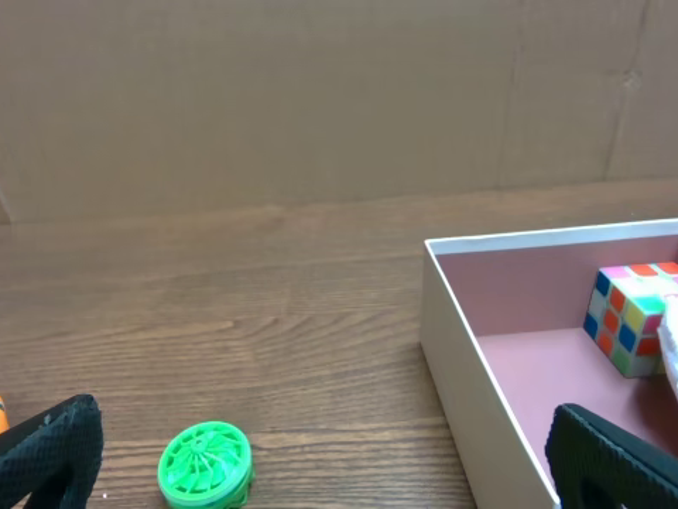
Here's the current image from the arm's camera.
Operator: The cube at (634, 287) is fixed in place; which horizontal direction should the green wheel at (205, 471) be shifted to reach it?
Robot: right
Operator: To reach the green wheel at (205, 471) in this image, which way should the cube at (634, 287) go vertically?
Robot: down
